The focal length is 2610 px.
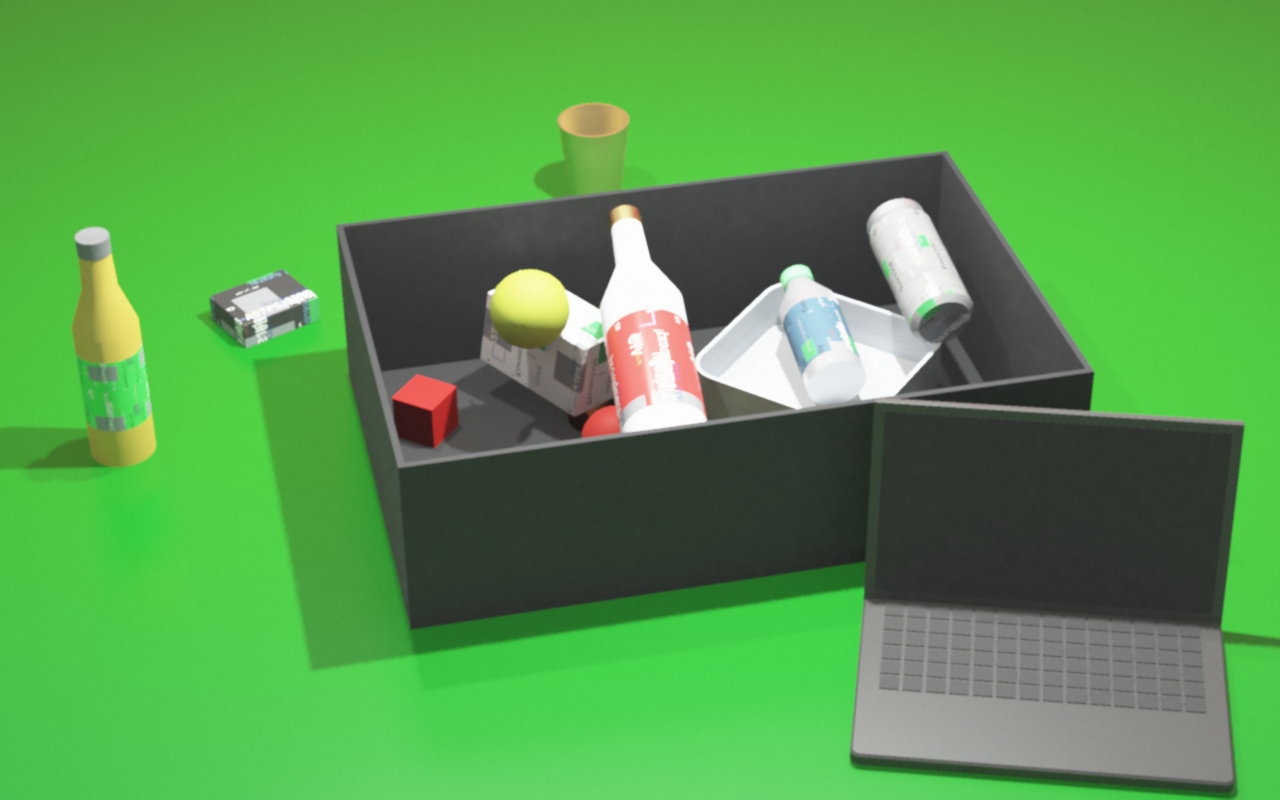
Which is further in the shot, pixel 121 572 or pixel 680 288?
pixel 680 288

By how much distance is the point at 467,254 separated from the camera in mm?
2488

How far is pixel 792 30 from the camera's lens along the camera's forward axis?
314.9cm

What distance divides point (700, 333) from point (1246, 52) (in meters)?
0.895

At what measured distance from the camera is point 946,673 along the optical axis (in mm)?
2147

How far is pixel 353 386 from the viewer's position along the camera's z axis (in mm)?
2503

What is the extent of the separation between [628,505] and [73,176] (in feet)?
3.186

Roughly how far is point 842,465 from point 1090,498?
21.1cm

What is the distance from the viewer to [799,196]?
253.6 cm

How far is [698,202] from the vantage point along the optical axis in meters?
2.514

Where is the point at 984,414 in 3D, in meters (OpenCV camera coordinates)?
(0.284, 0.012, 2.149)

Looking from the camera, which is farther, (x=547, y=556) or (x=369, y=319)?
(x=369, y=319)

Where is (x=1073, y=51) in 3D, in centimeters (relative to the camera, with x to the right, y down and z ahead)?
(51.5, -41.4, 309.6)

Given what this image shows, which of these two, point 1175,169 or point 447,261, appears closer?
point 447,261

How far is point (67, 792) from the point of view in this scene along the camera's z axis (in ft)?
6.748

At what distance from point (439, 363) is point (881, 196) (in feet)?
1.518

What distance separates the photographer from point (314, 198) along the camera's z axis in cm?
282.6
